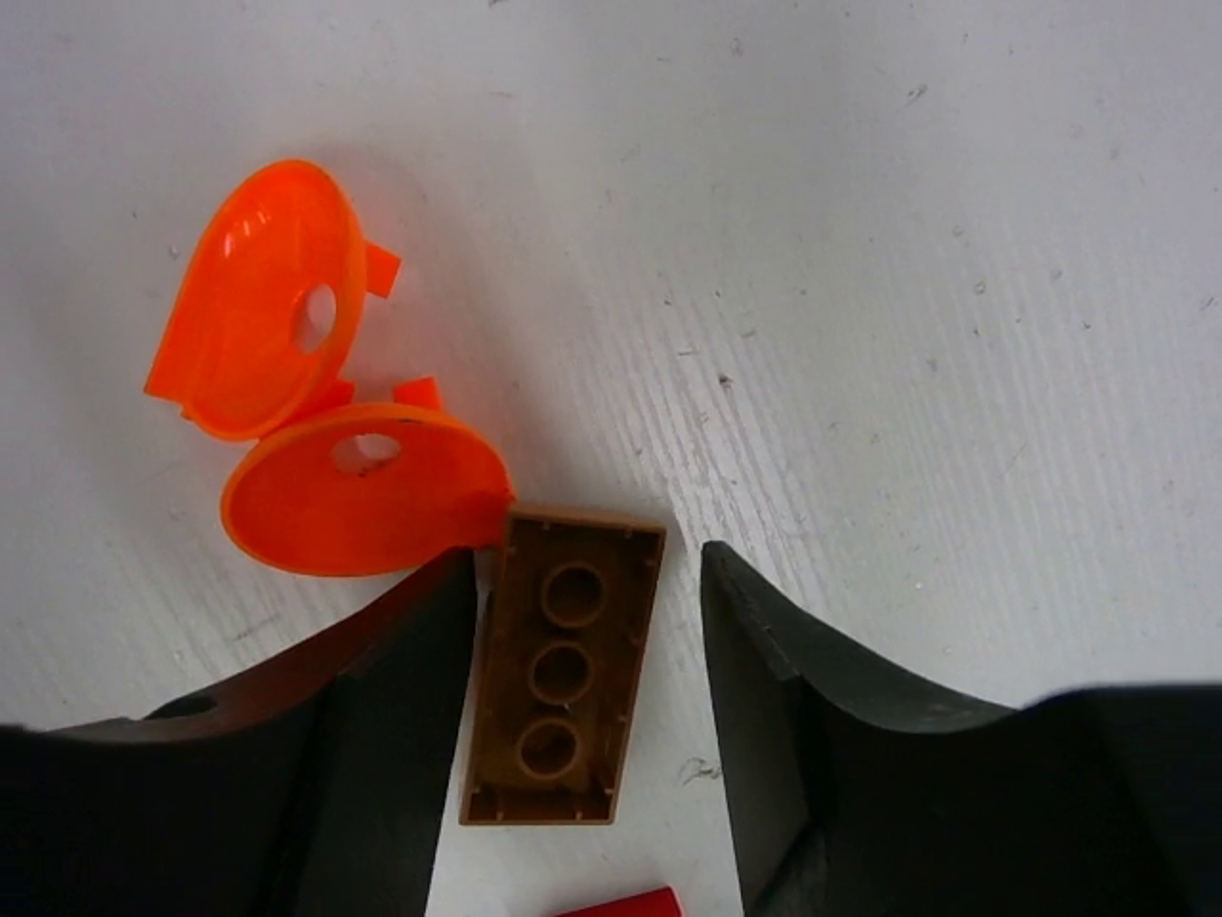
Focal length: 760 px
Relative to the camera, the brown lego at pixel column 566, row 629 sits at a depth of fifteen centimetres.
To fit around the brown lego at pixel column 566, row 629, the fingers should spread three centimetres.
